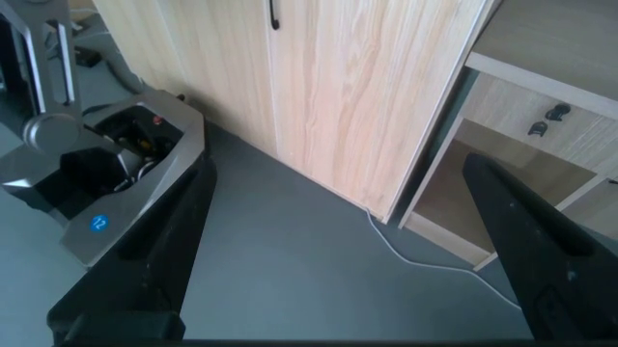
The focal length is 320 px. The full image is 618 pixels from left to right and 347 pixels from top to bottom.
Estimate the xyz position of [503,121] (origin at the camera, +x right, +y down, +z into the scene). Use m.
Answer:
(0.374, -0.110, 0.608)

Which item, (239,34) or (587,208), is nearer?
(239,34)

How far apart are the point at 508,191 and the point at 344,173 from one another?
34.30 inches

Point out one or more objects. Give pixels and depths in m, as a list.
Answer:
- grey floor [289, 252]: 1.025 m

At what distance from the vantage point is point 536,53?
54.3cm

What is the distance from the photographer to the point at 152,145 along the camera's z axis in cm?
102.0

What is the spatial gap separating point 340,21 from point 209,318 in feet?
2.728

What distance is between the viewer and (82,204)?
1020mm

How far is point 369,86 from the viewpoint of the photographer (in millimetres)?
705

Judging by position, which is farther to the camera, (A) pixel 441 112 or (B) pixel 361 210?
(B) pixel 361 210

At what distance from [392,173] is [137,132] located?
2.685 ft

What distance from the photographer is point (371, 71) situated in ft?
2.222

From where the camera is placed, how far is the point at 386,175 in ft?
2.866

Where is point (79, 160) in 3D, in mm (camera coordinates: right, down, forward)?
(-678, -57, 949)

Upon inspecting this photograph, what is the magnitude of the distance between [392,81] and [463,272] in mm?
692

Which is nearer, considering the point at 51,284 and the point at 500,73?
the point at 500,73

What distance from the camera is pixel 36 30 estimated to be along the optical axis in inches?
24.71

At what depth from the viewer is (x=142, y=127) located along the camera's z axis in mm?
1021
